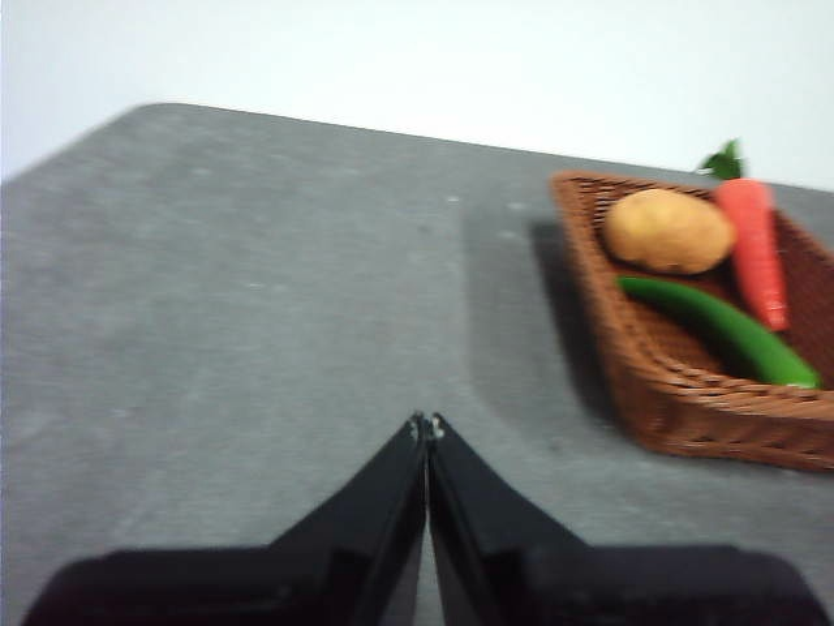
How far ahead of your fingertips is the wicker basket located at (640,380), counting only the way the gripper faces? A rough figure will do. ~13 cm
Measured only along the gripper's pointing direction, how far away from the fingertips is the yellow-orange fruit? A rough figure will do. ~32 cm
Please say if the wicker basket is on the left or right of the tool. right
Test item: indicate whether the pepper is located left or right of the gripper. right
Tell me the along-axis distance from the gripper's tips to the pepper. A rough figure will do. ~22 cm
